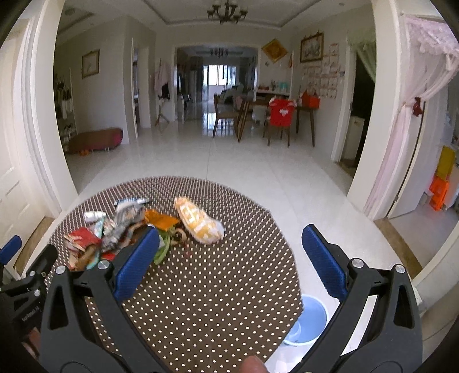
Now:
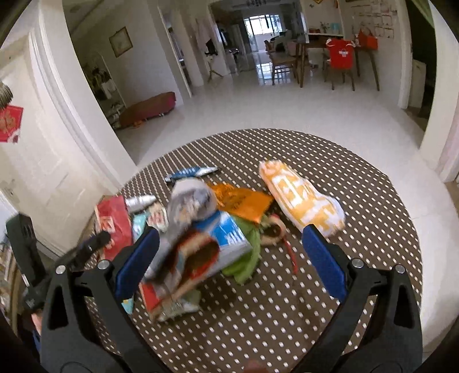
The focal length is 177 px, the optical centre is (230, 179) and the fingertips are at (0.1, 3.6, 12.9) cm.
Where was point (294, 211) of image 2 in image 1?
[190, 225]
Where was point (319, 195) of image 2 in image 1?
[207, 217]
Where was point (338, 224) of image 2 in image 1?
[217, 234]
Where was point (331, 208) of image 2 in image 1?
[213, 224]
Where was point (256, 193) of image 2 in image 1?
[171, 217]
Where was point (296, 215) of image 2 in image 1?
[191, 227]
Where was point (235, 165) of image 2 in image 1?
[163, 201]
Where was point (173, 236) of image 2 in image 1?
[119, 233]
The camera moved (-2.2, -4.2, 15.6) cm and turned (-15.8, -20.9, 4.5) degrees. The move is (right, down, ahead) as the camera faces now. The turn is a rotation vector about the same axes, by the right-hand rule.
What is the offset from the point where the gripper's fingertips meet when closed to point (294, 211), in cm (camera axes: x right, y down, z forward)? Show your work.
Same point in image 1: (190, 225)
Lens distortion: too large to triangulate
Depth ≈ 19.7 cm
Right of the camera ≈ 7.5 cm
Down from the camera ≈ 3.9 cm
Offset = (right, down, depth) - fingertips = (7.5, 3.9, 19.7) - (0.1, 3.6, 12.9) = (7.4, 0.3, 6.8) cm
Between the fingers? no
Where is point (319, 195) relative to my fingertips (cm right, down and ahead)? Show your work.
Same point in image 1: (207, 217)
Lens distortion: too large to triangulate
Depth ≈ 19.8 cm
Right of the camera ≈ 10.9 cm
Down from the camera ≈ 2.1 cm
Offset = (right, down, depth) - fingertips = (10.9, 2.1, 19.8) - (0.1, 3.6, 12.9) = (10.8, -1.5, 6.9) cm
Between the fingers? no
